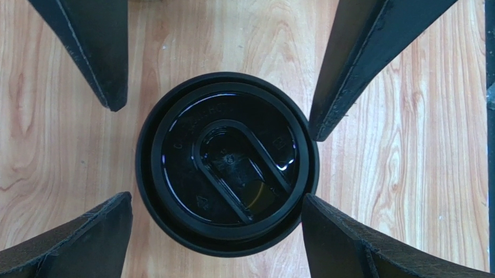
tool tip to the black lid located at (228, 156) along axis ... 2 centimeters.
